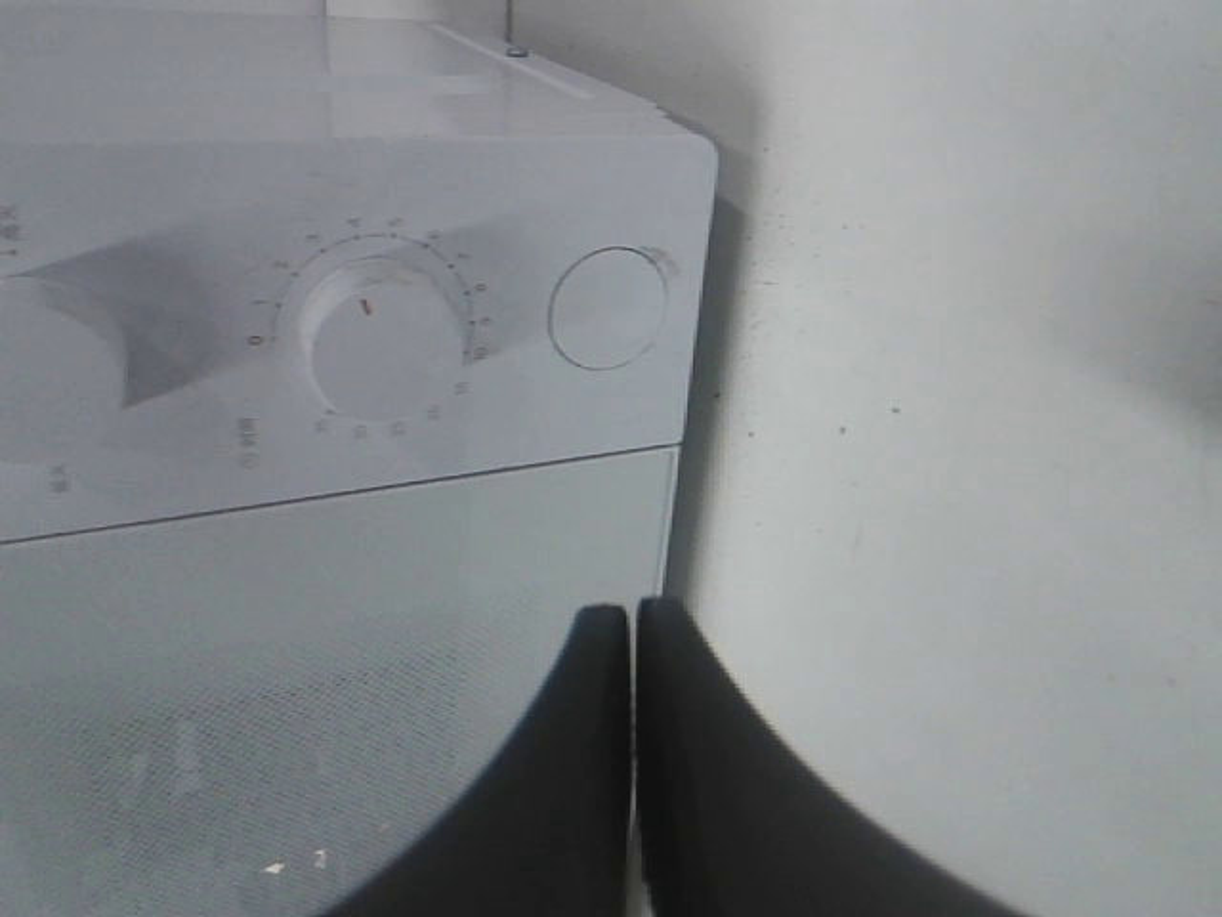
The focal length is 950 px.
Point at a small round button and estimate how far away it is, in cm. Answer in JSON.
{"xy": [608, 304], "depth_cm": 25.0}
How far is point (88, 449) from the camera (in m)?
0.224
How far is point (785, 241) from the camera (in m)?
0.249
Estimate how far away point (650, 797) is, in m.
0.078
